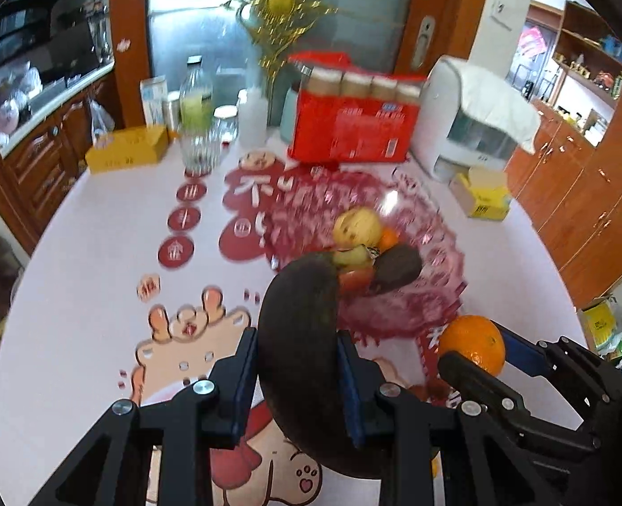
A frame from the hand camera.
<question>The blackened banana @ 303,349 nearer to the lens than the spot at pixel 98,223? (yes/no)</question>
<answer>yes</answer>
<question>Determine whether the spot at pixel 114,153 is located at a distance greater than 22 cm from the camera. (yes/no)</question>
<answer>yes</answer>
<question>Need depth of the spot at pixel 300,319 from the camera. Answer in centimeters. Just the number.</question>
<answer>10</answer>
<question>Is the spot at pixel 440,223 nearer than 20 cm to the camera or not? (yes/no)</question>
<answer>no</answer>
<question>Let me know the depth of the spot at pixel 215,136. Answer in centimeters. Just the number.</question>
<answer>48</answer>
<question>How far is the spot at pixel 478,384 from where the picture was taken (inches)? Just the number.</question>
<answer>4</answer>
